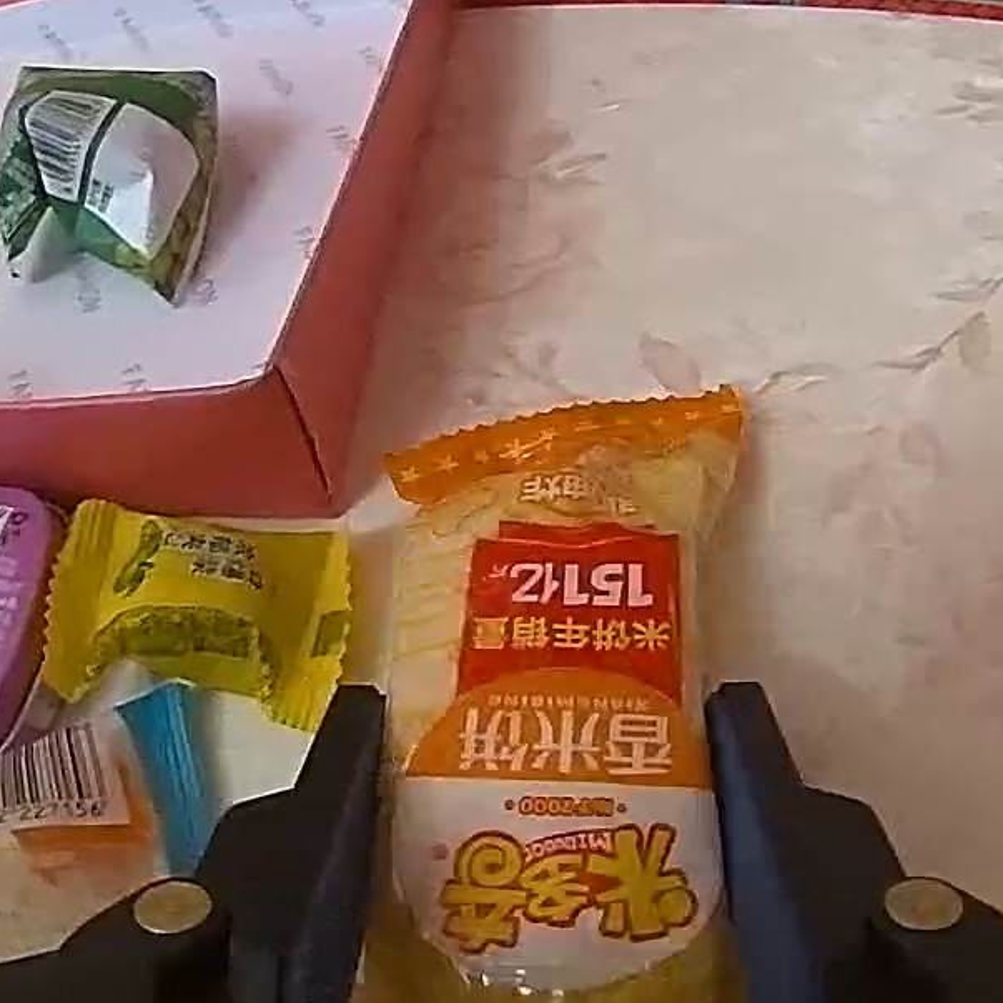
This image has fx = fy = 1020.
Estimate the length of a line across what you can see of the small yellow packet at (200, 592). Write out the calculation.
Actual span ~ 2.2 cm
Opposite edges: (190, 683), (208, 522)
Span in pixels = sqrt((208 - 190)**2 + (683 - 522)**2) = 162 px
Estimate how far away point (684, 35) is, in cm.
23.3
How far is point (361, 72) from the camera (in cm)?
22.7
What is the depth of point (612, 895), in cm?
9.4
